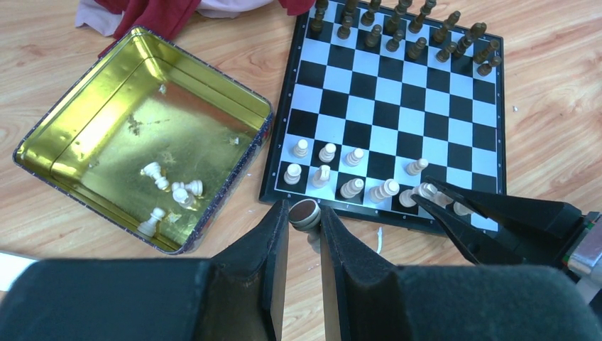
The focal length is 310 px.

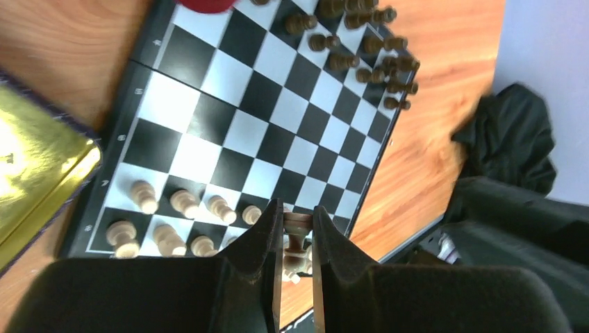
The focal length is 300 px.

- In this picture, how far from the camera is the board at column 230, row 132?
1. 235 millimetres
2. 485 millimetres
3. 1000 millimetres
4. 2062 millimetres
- 1. 235 millimetres
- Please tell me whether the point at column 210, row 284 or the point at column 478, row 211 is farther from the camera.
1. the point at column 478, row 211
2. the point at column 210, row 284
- 1. the point at column 478, row 211
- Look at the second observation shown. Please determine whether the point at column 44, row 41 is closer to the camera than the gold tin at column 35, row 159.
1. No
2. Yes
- 1. No
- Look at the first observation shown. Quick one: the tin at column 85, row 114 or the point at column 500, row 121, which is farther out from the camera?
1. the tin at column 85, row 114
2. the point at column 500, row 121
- 2. the point at column 500, row 121
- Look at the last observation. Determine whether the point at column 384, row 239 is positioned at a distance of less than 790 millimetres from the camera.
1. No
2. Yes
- 2. Yes
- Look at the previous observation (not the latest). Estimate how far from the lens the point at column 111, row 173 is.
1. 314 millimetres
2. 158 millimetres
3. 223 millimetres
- 1. 314 millimetres
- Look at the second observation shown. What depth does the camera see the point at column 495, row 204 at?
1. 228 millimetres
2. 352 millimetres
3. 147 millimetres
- 3. 147 millimetres
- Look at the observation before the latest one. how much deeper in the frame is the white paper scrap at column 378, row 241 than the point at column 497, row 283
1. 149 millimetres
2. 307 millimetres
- 2. 307 millimetres
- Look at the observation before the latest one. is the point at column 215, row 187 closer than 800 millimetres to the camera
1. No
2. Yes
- 2. Yes
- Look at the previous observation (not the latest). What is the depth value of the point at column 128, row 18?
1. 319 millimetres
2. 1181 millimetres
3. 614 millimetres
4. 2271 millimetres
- 1. 319 millimetres
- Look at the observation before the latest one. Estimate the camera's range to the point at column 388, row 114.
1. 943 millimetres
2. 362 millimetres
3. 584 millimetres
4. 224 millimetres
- 2. 362 millimetres
